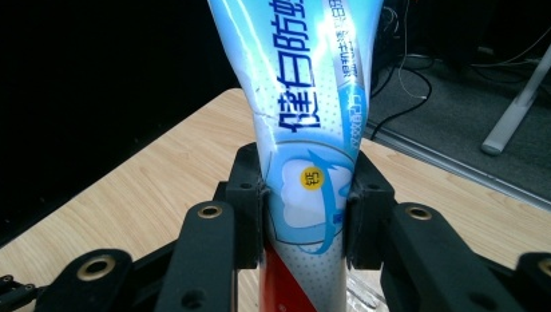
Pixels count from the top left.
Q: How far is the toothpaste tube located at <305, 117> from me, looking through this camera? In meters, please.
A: 0.080 meters.
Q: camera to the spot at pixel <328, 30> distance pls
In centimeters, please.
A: About 8.2 centimeters from the camera.
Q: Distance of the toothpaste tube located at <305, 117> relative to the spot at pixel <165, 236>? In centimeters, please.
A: Looks like 32.9 centimeters.
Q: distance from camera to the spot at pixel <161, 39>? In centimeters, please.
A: 76.8 centimeters, roughly.
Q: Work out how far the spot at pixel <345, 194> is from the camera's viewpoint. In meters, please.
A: It's 0.082 meters away.
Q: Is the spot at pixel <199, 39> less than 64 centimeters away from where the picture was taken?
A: no
